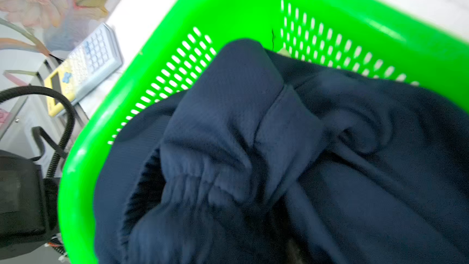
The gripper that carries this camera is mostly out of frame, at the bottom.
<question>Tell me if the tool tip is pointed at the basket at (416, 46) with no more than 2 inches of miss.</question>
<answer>no</answer>
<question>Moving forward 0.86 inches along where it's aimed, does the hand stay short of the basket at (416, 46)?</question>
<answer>yes</answer>
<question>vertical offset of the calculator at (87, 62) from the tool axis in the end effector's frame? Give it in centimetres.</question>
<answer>6.8 centimetres up</answer>
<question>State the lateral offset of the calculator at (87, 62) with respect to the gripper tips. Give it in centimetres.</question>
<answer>26.6 centimetres left</answer>
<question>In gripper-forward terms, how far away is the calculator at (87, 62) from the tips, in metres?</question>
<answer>0.263 metres</answer>
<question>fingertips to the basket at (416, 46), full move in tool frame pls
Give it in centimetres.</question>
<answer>8.5 centimetres right, then 8.9 centimetres up, then 4.2 centimetres forward</answer>
